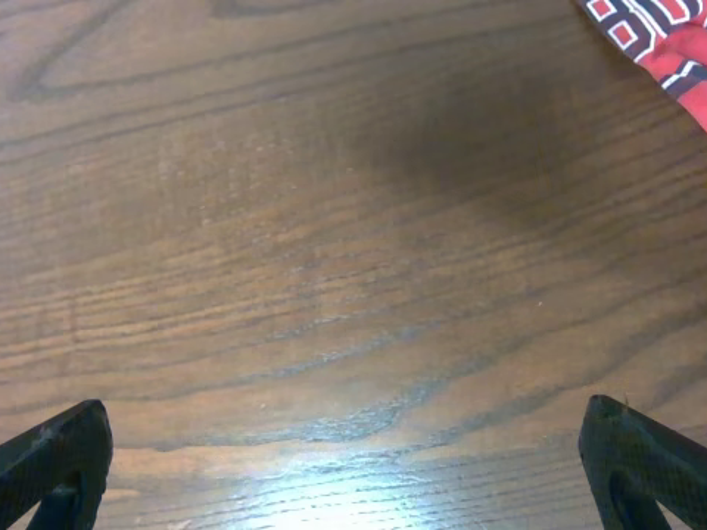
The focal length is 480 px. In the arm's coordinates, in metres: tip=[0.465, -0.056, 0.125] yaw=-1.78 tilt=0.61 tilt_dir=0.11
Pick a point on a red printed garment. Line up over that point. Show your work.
Red printed garment: pixel (685, 37)
Spot straight below the gripper: (404, 379)
Offset right in the image ~ 0.121 m
Offset up in the image ~ 0.144 m
Image right, in the arm's axes = (cos(yaw), sin(yaw)) = (cos(-1.78), sin(-1.78)) = (-0.208, -0.978)
Image up, in the arm's axes = (-sin(yaw), cos(yaw)) = (0.978, -0.208)
Move = offset right * image right + offset up * image up = 0.121 * (-0.208, -0.978) + 0.144 * (0.978, -0.208) = (0.116, -0.148) m
Goal = tip + move = (0.465, -0.056) + (0.116, -0.148) = (0.581, -0.204) m
Distance to move = sqrt(0.116**2 + (-0.148)**2) = 0.188 m
Already lined up (within 0.02 m)? 0.188 >= 0.02, so no
